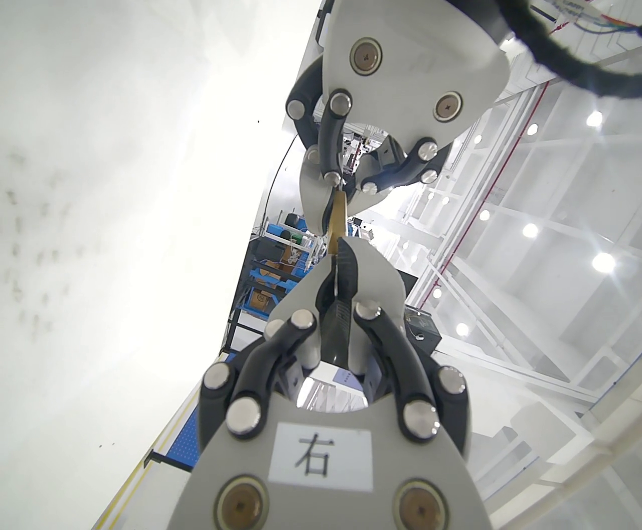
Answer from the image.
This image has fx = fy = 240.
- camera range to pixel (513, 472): 10.7 feet.
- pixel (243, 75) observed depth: 0.8 feet.
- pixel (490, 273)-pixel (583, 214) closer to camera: Pixel (583, 214).
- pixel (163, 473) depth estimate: 7.2 feet.
